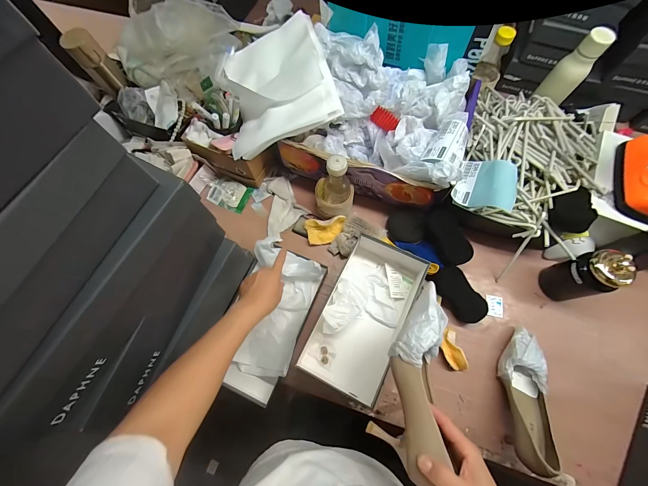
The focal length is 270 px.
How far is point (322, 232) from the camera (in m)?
0.640
